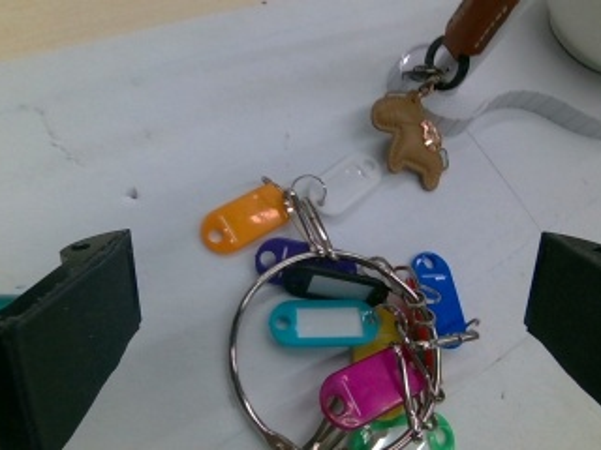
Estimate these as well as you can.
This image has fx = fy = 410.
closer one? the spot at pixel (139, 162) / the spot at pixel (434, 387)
The spot at pixel (434, 387) is closest.
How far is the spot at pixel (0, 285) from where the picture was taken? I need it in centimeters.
Approximately 16 cm.
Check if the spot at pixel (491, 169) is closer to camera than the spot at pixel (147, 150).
nope
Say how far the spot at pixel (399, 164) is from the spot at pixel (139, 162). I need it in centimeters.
Looks like 13 cm.
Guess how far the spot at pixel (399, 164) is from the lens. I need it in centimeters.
The depth is 22 cm.
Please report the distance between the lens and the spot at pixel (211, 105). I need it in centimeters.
That's 21 cm.
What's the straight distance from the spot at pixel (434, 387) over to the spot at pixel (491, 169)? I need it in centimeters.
It's about 14 cm.
